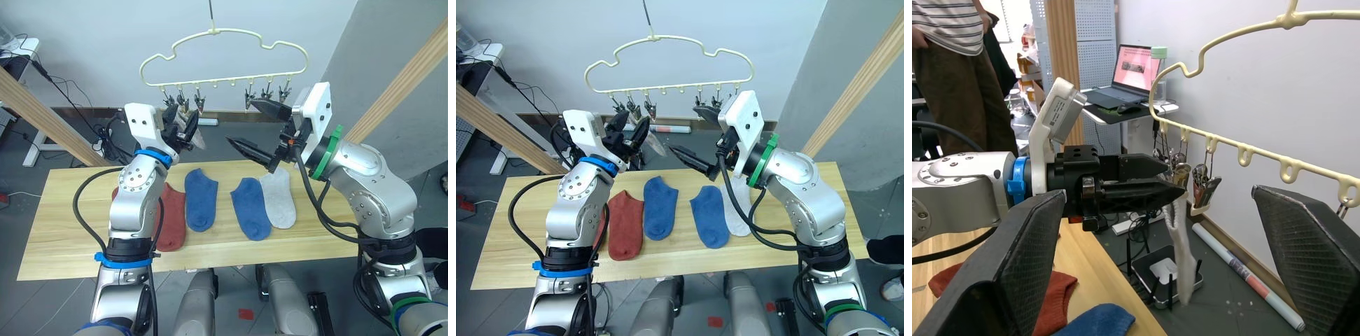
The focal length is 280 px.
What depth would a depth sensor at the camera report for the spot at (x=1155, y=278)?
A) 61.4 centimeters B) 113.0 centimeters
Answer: B
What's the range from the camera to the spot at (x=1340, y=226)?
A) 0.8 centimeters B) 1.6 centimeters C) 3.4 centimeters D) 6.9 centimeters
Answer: D
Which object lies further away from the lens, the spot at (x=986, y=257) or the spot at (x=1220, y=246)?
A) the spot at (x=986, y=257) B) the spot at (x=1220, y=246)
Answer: B
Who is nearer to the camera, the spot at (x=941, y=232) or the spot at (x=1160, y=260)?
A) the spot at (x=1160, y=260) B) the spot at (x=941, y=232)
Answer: B
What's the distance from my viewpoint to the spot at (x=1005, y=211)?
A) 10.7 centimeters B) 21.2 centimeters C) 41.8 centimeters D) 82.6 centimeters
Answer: B
